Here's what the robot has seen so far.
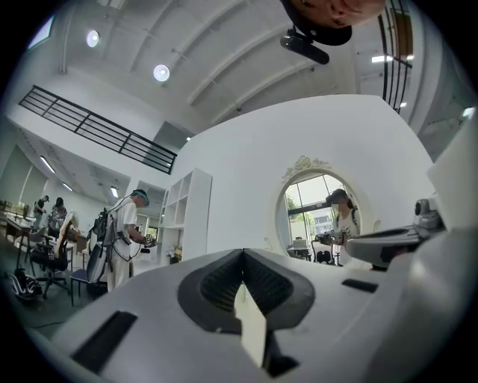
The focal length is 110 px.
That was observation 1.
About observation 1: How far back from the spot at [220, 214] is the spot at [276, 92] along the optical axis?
Just about 2.073 metres.

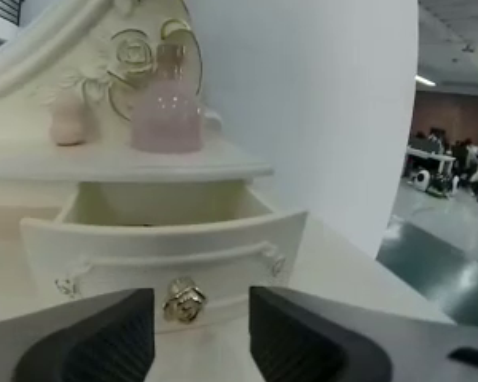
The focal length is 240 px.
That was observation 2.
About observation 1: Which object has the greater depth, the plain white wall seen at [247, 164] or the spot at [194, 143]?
It would be the spot at [194, 143].

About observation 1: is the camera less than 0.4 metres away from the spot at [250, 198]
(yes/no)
No

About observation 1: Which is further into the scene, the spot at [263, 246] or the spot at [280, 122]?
I think the spot at [280, 122].

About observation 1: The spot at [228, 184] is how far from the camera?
1.076 metres, roughly.

